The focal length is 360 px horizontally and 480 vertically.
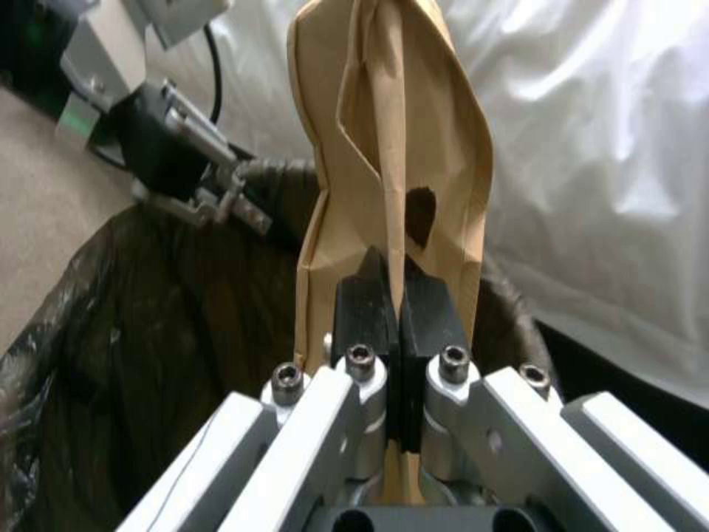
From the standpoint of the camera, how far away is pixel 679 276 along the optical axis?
0.24 m

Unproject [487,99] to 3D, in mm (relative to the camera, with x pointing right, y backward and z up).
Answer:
(104, -283, 97)

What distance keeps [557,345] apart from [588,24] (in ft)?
0.63

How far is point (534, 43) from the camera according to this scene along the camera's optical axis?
0.26 meters

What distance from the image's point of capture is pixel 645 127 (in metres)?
0.23

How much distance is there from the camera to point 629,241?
9.70 inches

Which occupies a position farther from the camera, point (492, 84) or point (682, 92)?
point (492, 84)

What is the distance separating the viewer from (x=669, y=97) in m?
0.23

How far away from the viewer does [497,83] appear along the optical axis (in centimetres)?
27.7

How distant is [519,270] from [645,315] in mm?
87

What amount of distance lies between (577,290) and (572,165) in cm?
7.5

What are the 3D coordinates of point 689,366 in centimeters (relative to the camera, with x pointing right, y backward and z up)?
(23.0, -24.8, -5.3)

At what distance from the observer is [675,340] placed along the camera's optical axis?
25.0 cm

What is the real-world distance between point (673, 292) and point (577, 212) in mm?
71

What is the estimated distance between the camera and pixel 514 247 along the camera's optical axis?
0.978 ft

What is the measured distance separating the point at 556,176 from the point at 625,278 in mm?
73

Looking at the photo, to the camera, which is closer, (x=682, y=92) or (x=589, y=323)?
(x=682, y=92)

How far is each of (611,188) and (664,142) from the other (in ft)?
0.11

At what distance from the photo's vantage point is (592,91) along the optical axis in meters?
0.25

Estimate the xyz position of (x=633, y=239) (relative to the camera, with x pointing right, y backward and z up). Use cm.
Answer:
(19.0, -24.5, 1.3)
